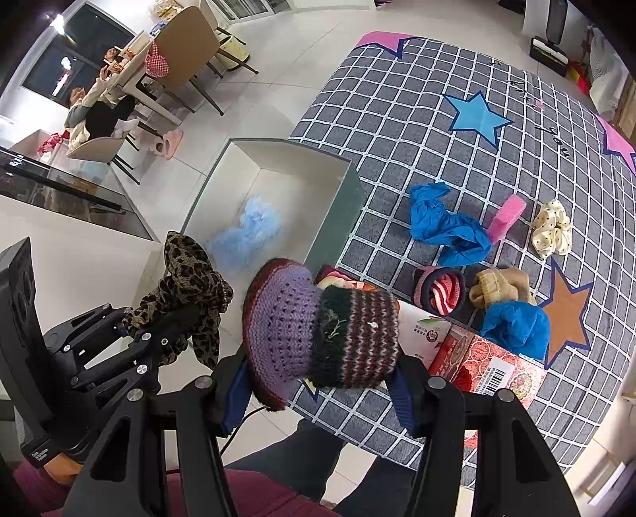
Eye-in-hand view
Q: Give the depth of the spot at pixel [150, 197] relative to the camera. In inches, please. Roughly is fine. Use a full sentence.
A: From where the picture was taken, the spot at pixel [150, 197] is about 59 inches away.
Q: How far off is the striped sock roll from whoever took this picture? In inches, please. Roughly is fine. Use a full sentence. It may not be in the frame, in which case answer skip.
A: The z-distance from the camera to the striped sock roll is 9 inches.
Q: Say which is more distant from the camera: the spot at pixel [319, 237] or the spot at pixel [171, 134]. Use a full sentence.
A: Seen from the camera, of the spot at pixel [319, 237] and the spot at pixel [171, 134] the further one is the spot at pixel [171, 134].
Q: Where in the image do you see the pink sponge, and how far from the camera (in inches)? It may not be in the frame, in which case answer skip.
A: [507, 216], 8 inches
